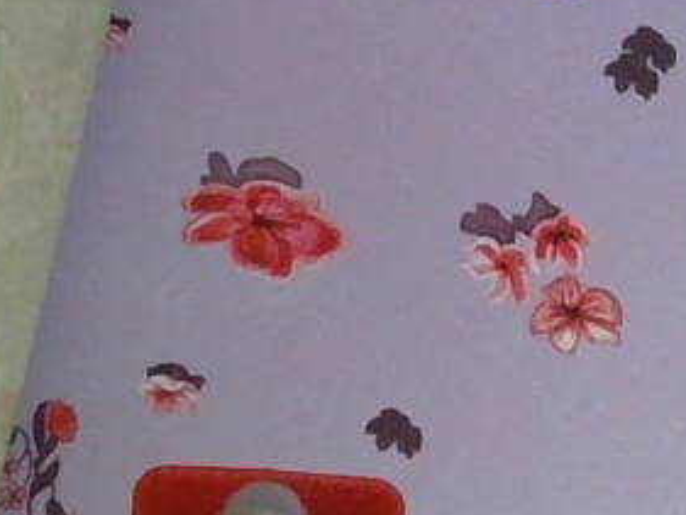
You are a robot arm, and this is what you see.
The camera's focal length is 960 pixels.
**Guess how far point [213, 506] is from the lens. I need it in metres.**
0.071

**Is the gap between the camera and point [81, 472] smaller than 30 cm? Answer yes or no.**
No.

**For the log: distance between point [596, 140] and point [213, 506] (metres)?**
0.712

